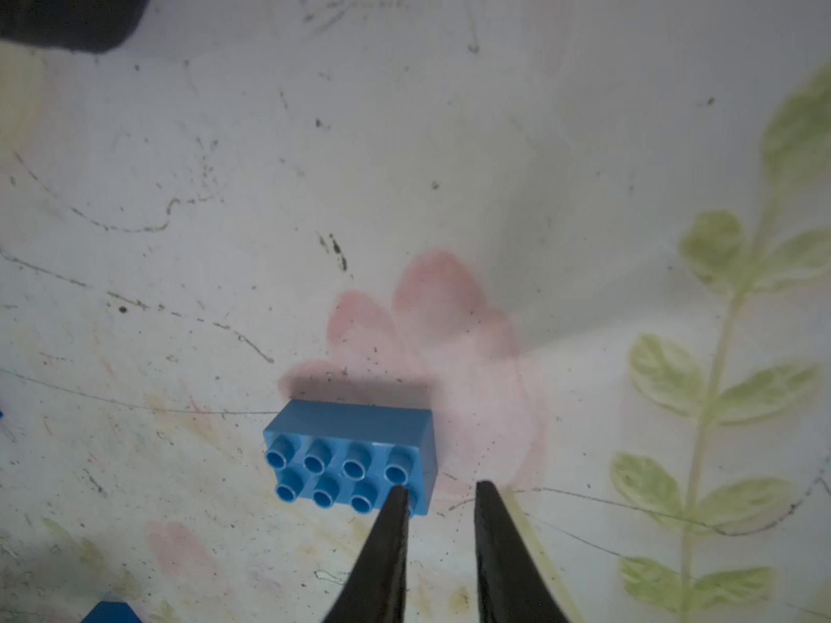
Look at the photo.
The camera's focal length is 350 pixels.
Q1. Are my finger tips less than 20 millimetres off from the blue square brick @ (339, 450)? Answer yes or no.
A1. no

